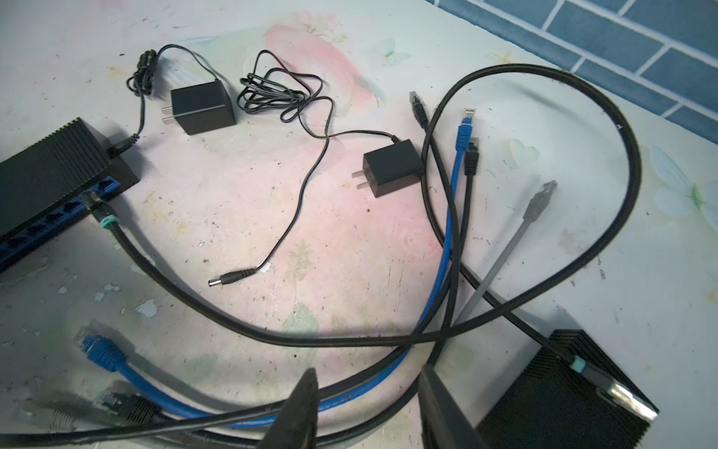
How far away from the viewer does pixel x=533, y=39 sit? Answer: Somewhere near 35.1 cm.
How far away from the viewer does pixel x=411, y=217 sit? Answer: Somewhere near 24.7 cm.
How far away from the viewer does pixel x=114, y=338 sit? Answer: Somewhere near 19.9 cm.
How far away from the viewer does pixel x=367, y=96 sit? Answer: Somewhere near 29.6 cm.
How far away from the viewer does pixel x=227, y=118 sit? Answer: Somewhere near 26.1 cm.
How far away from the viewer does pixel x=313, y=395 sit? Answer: Somewhere near 8.5 cm.
